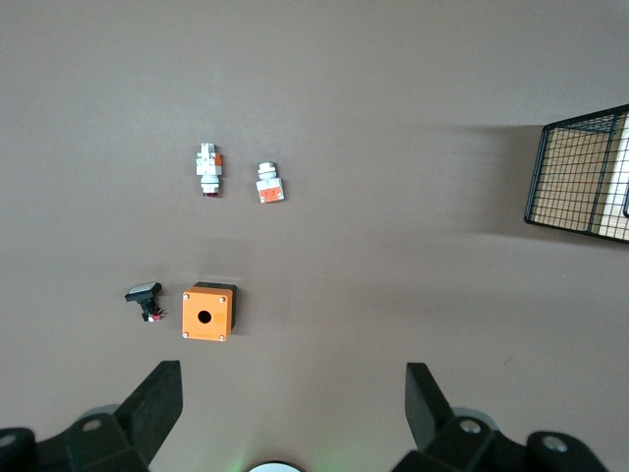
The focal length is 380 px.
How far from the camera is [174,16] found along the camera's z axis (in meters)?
0.593

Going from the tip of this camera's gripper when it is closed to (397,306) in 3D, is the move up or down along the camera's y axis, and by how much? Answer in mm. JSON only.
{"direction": "down", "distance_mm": 52}

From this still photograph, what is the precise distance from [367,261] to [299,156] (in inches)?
8.14

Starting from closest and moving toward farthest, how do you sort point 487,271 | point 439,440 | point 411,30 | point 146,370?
1. point 439,440
2. point 411,30
3. point 487,271
4. point 146,370

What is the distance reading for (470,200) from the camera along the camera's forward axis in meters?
0.624

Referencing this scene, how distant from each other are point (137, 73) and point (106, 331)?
44.8 cm

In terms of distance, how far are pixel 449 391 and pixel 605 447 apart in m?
0.303

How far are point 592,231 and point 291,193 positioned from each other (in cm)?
42.6

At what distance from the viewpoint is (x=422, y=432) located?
0.415 ft

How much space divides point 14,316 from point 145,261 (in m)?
0.269

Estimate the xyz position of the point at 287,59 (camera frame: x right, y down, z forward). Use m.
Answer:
(-0.048, -0.285, 0.599)

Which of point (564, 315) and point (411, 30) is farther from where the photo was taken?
point (564, 315)

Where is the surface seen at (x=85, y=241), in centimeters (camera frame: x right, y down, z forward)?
(-40.1, 0.2, 65.5)

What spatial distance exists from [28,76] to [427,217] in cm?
68.9

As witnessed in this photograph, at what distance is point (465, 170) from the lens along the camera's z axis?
61.7 centimetres

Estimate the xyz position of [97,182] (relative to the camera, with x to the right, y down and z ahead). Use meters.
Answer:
(-0.371, -0.097, 0.638)

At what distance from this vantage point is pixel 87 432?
10.2 centimetres

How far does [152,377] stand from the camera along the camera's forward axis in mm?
134

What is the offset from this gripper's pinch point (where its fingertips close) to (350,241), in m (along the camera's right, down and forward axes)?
(0.065, -0.060, 0.477)

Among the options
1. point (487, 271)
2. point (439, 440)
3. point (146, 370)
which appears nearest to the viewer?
point (439, 440)

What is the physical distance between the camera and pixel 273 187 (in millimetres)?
602

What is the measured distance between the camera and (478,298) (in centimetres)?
64.9

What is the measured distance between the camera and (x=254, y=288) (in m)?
0.659

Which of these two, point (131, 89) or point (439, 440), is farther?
point (131, 89)

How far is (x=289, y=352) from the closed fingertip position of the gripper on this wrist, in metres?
0.530

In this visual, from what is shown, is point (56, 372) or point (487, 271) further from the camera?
point (56, 372)

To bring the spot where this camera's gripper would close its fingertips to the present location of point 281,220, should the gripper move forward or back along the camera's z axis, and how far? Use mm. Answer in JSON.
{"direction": "forward", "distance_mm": 475}
